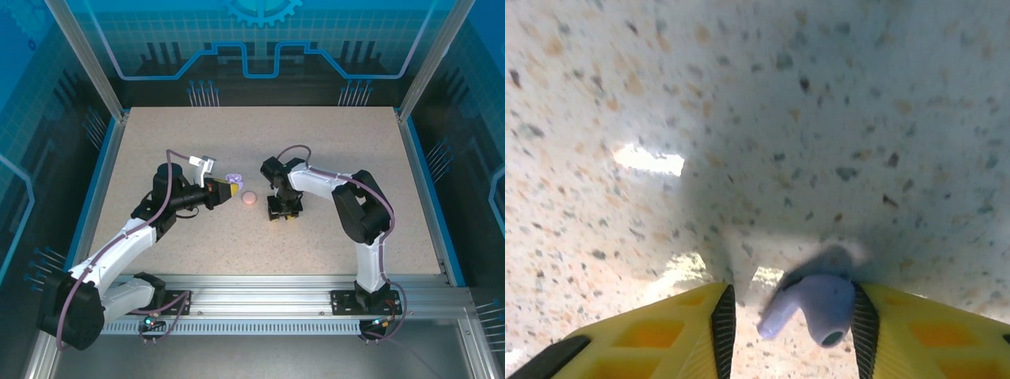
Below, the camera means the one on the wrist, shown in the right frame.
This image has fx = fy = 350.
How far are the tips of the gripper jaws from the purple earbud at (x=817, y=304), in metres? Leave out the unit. 0.010
